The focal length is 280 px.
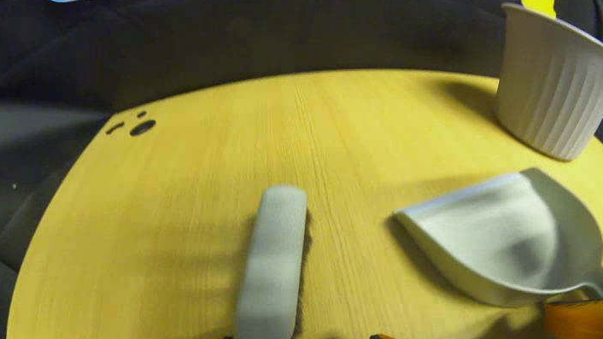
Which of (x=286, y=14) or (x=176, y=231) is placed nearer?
(x=176, y=231)

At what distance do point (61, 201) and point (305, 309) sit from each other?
1.446ft

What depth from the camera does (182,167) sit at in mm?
344

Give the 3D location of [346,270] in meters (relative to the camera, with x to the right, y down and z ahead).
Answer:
(0.038, 0.092, 0.207)

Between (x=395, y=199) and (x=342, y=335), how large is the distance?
15.8 cm

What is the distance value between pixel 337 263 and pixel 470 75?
25.94 inches

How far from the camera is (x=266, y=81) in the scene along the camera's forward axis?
21.99 inches

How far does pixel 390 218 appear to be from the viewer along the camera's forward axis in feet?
0.809

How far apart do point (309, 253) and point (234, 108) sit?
0.342m

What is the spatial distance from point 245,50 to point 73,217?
18.09 inches

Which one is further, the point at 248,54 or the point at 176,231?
the point at 248,54

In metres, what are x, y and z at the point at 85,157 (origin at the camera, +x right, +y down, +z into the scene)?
(-0.429, -0.054, 0.428)

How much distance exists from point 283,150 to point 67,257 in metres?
0.326

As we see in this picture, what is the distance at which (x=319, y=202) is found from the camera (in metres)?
0.270

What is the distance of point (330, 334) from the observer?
0.164 m

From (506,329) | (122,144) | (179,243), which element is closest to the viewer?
(506,329)

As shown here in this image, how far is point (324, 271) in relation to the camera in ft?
0.681

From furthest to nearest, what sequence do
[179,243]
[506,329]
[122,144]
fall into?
1. [122,144]
2. [179,243]
3. [506,329]

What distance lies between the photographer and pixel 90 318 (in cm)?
17.1

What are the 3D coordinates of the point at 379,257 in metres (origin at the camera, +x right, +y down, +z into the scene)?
(0.067, 0.082, 0.214)

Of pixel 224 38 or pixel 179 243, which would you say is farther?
pixel 224 38

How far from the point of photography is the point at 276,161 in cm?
33.0

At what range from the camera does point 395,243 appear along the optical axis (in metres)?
0.223
